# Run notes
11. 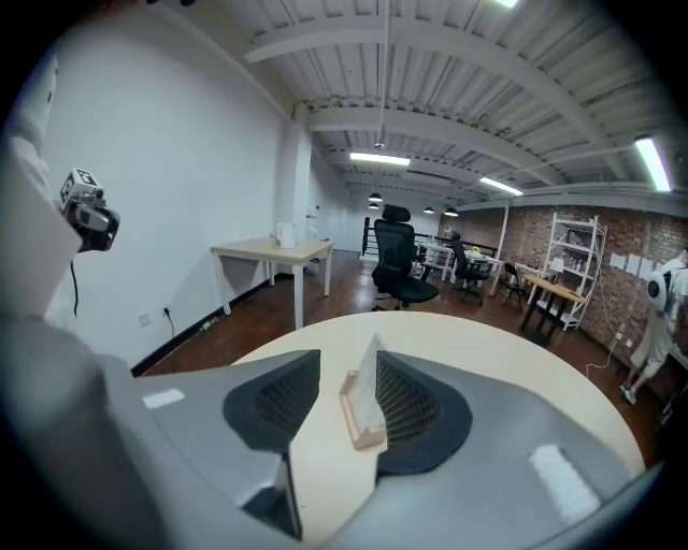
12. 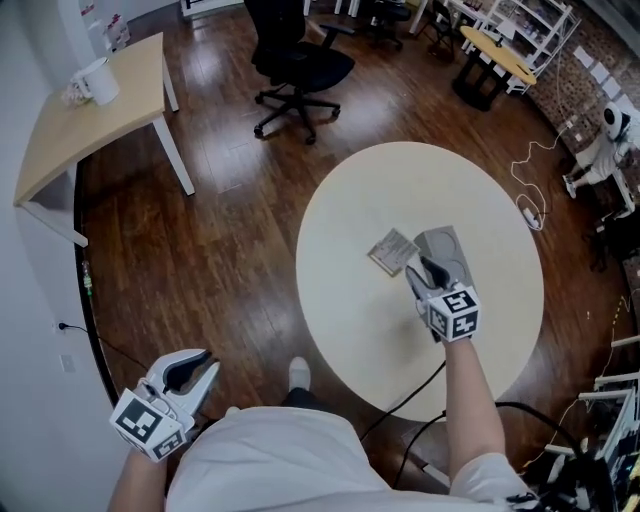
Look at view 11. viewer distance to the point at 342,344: 0.4 meters
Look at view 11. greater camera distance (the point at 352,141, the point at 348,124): The point at 352,141
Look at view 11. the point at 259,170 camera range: 1.7 meters
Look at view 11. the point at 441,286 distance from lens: 3.1 meters
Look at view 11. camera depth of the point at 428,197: 5.1 meters
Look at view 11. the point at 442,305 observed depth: 2.2 meters
